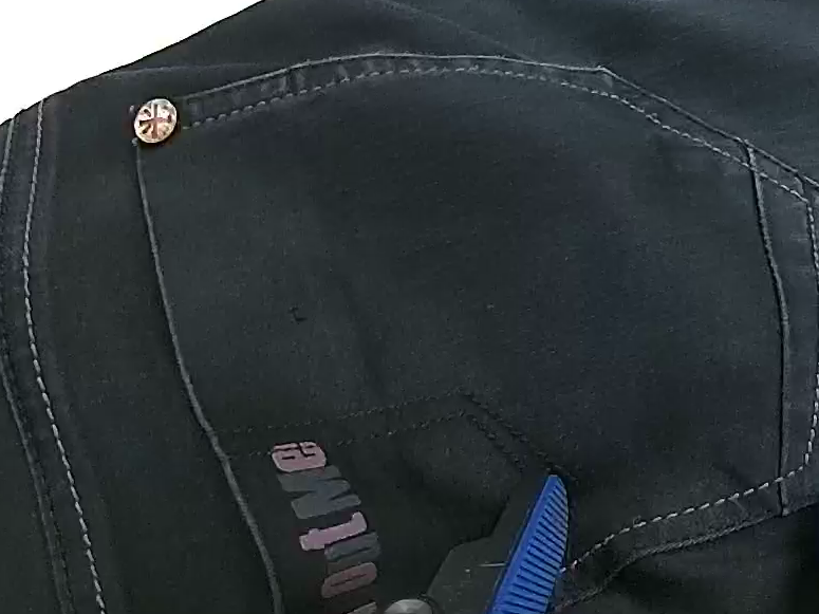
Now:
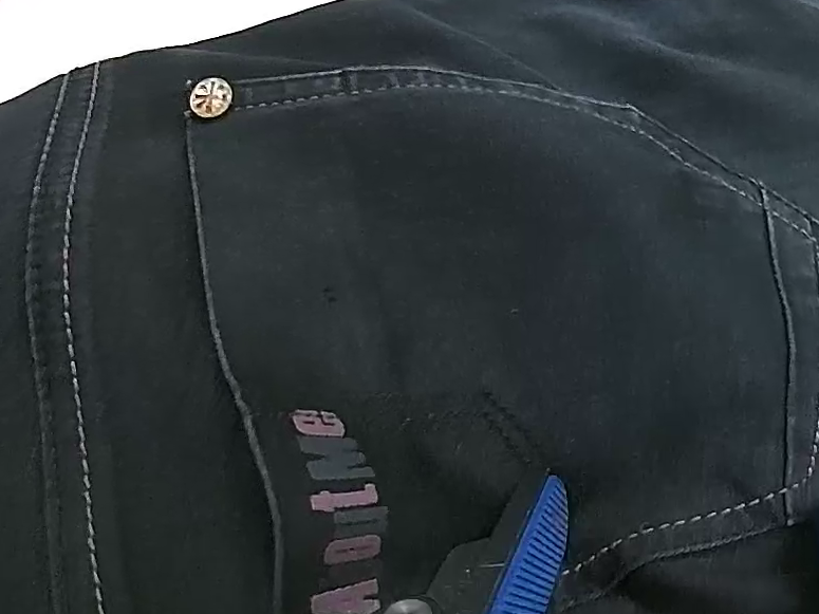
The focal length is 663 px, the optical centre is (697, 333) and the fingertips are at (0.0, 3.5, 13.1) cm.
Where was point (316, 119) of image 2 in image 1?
[268, 126]
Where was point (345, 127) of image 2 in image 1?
[298, 130]
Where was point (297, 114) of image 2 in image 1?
[247, 124]
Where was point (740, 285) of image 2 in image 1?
[727, 257]
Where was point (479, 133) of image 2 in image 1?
[439, 118]
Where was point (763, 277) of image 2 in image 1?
[752, 246]
